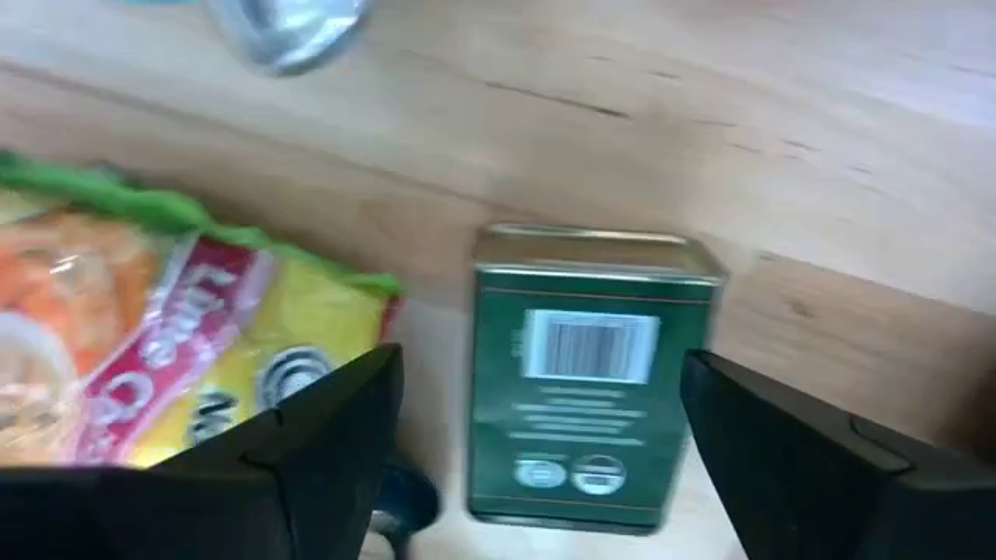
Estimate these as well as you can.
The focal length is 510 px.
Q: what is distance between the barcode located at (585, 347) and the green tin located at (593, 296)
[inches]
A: 0.5 in
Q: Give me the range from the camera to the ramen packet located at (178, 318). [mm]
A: 127 mm
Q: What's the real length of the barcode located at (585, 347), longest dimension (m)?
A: 0.030 m
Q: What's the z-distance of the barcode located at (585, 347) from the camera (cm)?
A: 12.3 cm
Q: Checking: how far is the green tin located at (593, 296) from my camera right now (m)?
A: 0.117 m
